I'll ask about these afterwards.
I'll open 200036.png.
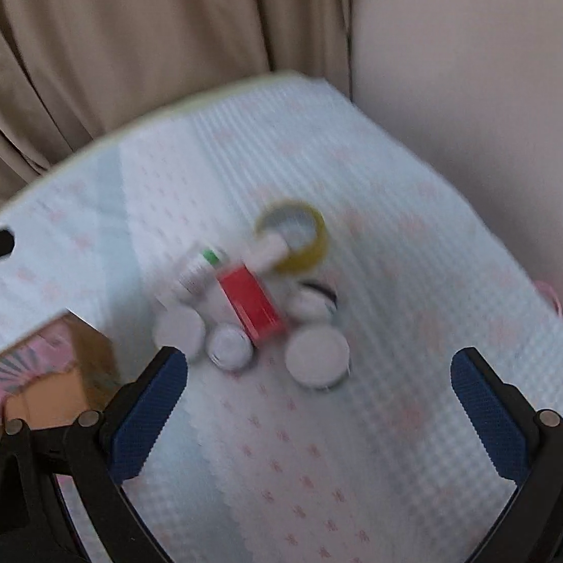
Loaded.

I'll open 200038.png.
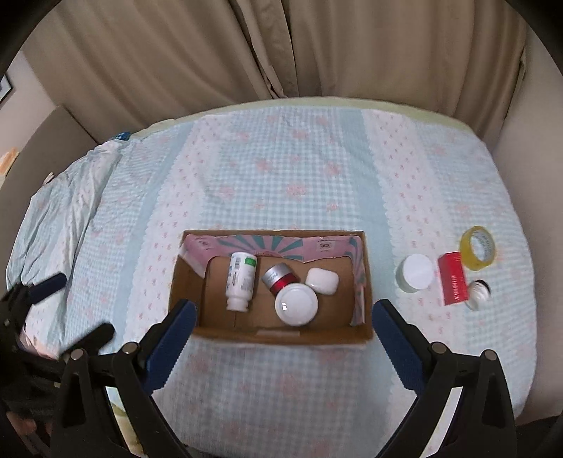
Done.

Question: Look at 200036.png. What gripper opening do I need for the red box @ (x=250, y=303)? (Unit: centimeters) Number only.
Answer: 4.2

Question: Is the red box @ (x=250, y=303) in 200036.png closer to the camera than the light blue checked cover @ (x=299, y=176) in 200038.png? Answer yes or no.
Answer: Yes.

